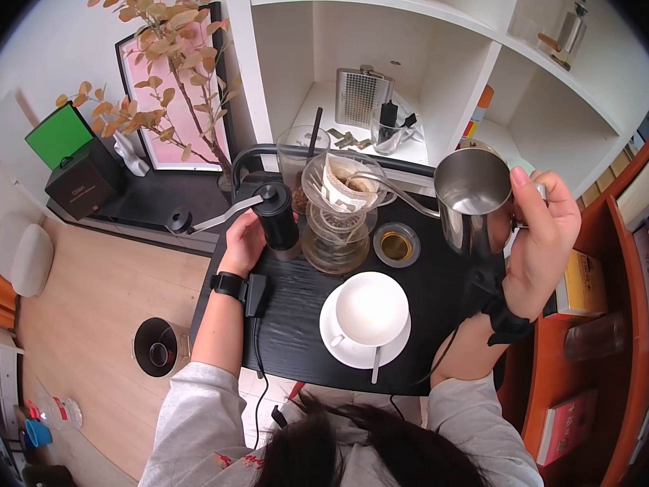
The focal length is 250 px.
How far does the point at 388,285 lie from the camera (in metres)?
0.327

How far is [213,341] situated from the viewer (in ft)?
1.038

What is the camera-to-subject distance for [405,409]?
0.389 m

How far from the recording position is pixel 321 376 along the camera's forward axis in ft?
1.134

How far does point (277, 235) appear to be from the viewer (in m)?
0.376

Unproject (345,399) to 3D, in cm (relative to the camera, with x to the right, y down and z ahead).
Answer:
(4.6, 34.0, 46.6)

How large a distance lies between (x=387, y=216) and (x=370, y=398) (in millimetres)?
384

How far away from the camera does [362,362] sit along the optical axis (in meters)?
0.347

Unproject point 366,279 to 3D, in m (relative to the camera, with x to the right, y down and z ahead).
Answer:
(0.057, 0.048, 0.332)

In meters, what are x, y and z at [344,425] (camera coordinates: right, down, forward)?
(0.039, 0.347, 0.380)

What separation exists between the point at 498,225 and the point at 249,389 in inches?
44.52

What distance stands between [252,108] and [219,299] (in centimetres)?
34.4

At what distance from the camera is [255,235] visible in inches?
15.93

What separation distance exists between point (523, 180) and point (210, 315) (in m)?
0.408

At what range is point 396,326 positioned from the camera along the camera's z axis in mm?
312

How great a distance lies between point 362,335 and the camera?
0.307 metres
